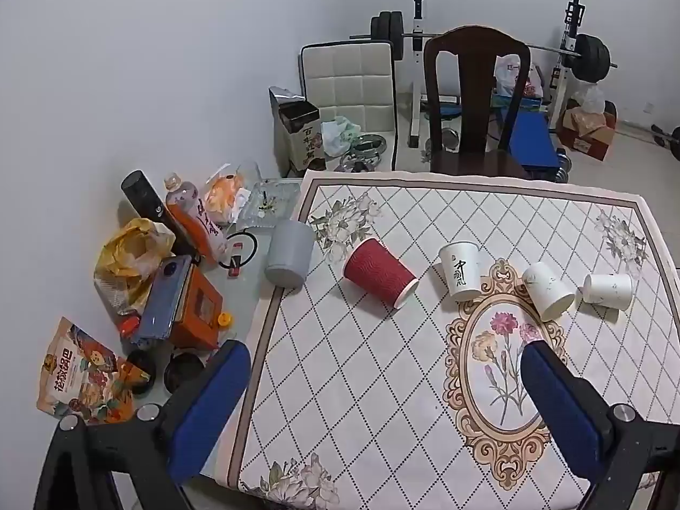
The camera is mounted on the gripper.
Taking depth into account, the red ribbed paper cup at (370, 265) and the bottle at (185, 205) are 35.1 cm apart.
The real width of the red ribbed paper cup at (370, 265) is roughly 7.3 cm.
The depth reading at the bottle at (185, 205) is 51.5 cm.
